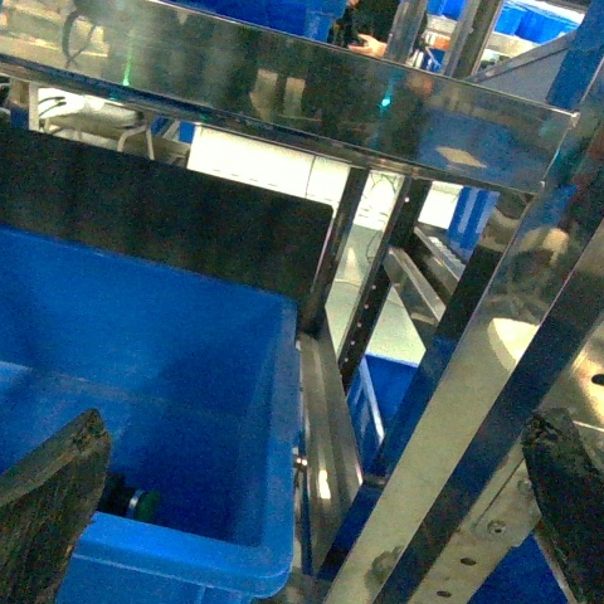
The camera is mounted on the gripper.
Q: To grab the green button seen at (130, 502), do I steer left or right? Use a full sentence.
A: With respect to the fingers, the green button seen at (130, 502) is located on the left.
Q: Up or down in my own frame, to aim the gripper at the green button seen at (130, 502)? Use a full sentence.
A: In the gripper's frame, pointing straight at the green button seen at (130, 502) requires the gripper to move down.
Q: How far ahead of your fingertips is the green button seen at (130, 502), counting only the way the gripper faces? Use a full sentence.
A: The approach-axis offset between the TCP and the green button seen at (130, 502) is 8 inches.
